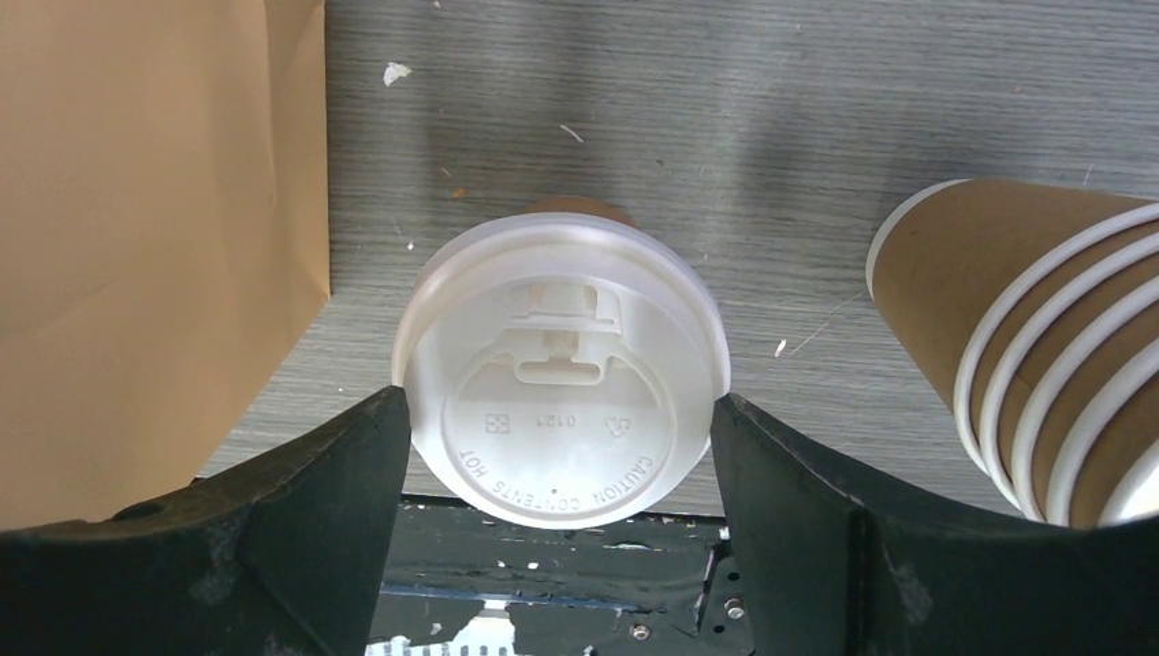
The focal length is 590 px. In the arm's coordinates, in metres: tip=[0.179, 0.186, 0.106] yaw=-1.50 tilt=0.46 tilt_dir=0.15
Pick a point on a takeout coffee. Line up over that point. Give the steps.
Takeout coffee: pixel (561, 343)
Spot straight below the gripper: (560, 407)
Gap right in the image ≈ 0.000 m
Gap up in the image ≈ 0.021 m
Image right, in the arm's axes = (cos(yaw), sin(yaw)) = (cos(-1.50), sin(-1.50)) = (0.071, -0.997)
Image up, in the arm's axes = (-sin(yaw), cos(yaw)) = (0.997, 0.071)
Move = gap right × image right + gap up × image up = 0.000 × (0.071, -0.997) + 0.021 × (0.997, 0.071) = (0.021, 0.001) m
New position = tip + move = (0.179, 0.186) + (0.021, 0.001) = (0.200, 0.187) m
Length of the move = √(0.021² + 0.001²) = 0.021 m
Lined up before moving (within 0.02 m)? 0.021 ≥ 0.02, so no
